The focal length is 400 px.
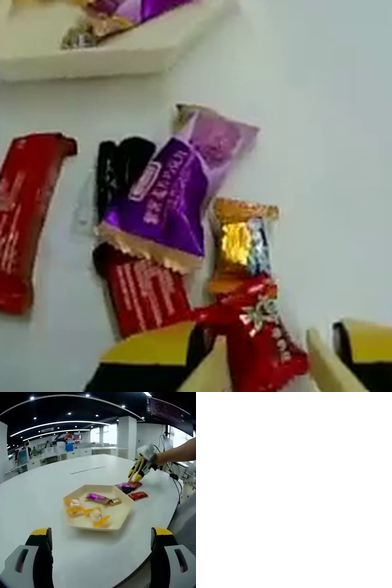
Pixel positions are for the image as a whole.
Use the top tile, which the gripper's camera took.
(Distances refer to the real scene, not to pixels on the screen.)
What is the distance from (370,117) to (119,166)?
136mm

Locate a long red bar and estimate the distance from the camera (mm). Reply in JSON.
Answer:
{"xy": [19, 221], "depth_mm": 160}

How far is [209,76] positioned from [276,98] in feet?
0.133

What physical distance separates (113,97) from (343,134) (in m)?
0.127

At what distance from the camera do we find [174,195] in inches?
6.14

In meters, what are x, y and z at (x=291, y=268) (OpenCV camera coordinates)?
(0.038, 0.030, 0.159)

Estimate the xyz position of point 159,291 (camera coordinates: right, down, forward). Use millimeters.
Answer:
(-14, 35, 142)

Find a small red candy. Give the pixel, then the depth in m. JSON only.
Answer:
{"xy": [261, 347], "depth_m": 0.130}

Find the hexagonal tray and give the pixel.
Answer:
[30,51]

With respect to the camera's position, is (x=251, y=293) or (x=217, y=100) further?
(x=217, y=100)

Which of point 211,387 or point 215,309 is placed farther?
point 215,309

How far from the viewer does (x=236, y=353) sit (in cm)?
13.1

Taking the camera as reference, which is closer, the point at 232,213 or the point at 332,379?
the point at 332,379

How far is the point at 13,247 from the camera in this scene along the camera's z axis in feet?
0.504

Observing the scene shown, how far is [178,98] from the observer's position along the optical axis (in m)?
0.211

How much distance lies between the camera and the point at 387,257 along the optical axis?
15.8 cm

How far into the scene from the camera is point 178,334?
102 millimetres

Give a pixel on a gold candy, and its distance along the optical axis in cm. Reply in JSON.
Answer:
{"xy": [240, 244], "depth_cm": 15.4}

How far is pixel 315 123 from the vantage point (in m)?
0.200

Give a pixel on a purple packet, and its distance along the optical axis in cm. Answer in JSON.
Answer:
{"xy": [132, 0], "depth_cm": 22.9}

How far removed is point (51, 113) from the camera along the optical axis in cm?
20.8

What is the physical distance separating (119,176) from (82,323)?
0.216 feet
